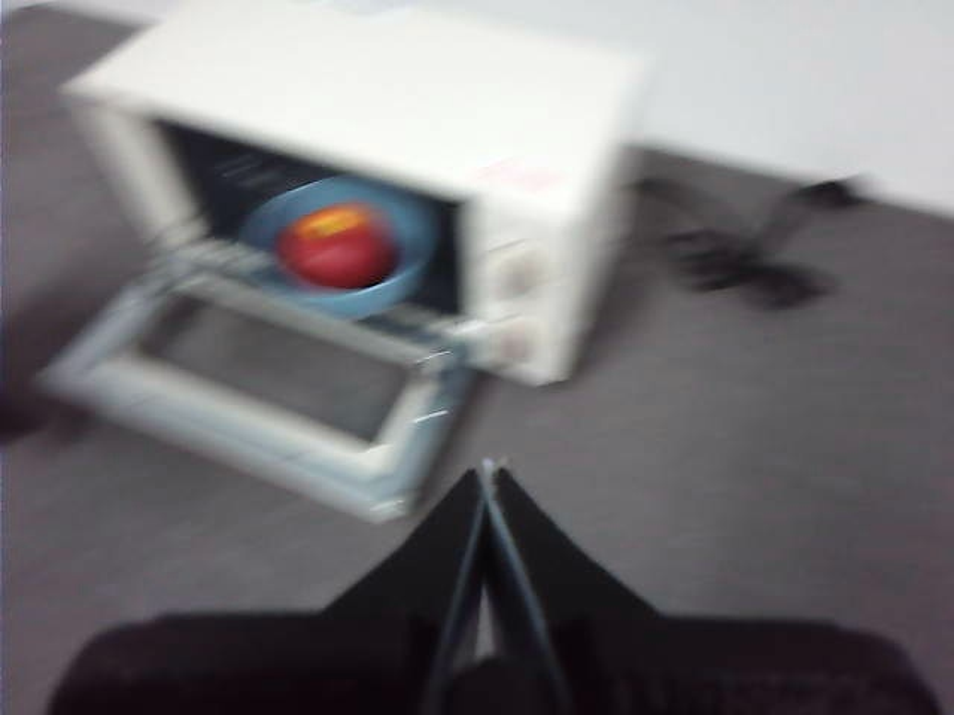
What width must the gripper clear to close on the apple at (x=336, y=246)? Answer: 3.0 inches
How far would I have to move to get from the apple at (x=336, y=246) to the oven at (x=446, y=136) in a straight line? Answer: 4.1 inches
